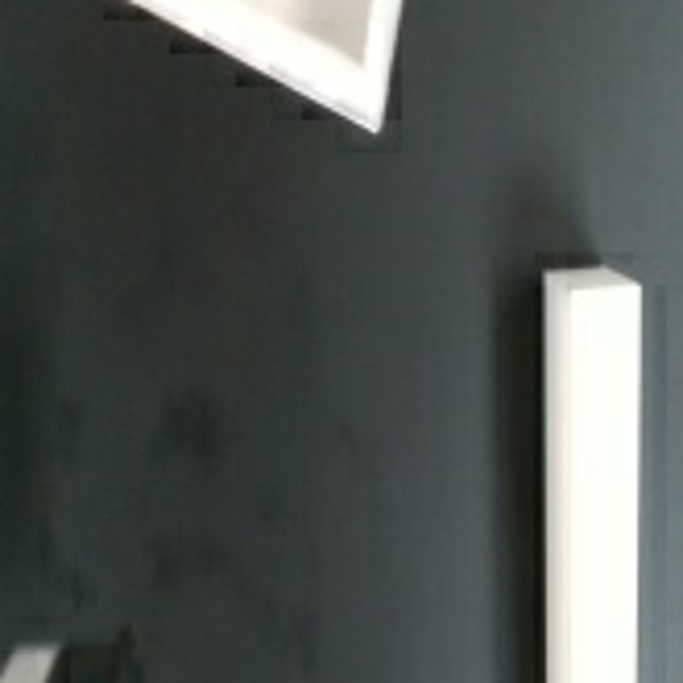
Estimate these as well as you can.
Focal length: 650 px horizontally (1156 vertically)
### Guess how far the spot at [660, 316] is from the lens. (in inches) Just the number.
8.7

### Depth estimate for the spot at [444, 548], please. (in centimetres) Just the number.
23.1

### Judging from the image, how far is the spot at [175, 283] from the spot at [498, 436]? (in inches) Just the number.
4.6

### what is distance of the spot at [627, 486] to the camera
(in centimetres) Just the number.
19.7

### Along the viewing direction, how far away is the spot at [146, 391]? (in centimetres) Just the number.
23.1

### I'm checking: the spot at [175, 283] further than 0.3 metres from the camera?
No

